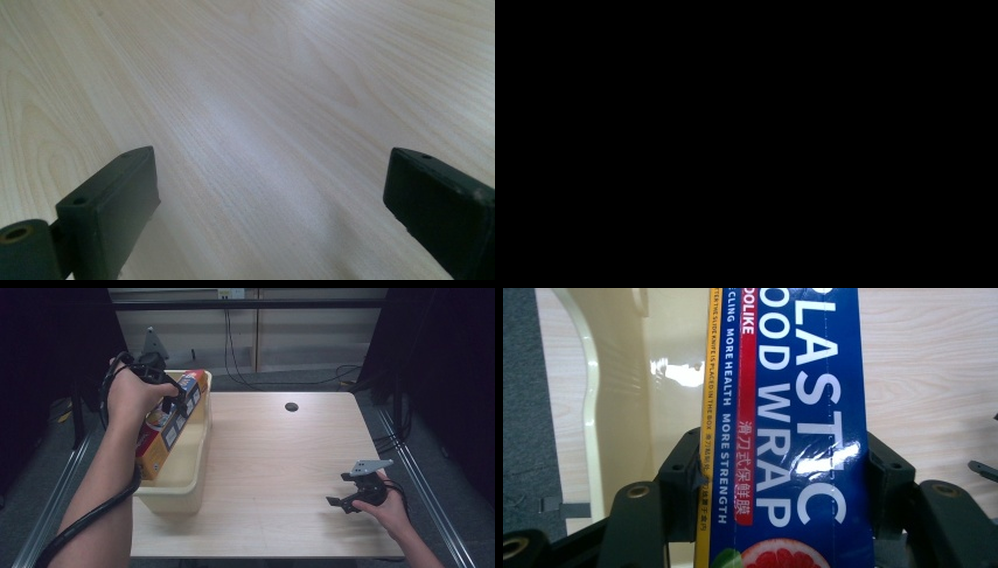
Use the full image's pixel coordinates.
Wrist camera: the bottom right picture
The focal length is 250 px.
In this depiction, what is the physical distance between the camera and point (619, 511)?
0.200 feet

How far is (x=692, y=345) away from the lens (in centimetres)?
35.2

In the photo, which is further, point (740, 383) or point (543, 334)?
point (543, 334)

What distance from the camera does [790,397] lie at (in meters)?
0.088

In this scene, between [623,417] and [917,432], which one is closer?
[623,417]

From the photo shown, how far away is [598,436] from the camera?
206 millimetres

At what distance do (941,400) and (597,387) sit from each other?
496 millimetres

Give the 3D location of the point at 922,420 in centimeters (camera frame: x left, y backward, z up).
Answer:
(-28.7, -42.0, 1.3)

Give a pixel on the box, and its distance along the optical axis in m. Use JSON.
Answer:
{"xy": [789, 432], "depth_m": 0.085}

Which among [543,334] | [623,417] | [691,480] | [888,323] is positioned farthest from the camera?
[888,323]

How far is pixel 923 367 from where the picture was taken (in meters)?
0.413

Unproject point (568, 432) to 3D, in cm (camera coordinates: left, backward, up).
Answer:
(24.8, -34.3, -0.5)

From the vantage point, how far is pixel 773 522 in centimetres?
7.8

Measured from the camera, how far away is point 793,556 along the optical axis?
7.6 cm

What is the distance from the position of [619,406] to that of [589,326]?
7.6 cm

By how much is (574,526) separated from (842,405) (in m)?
0.411

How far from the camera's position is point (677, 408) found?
0.356 meters

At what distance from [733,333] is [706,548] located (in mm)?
73
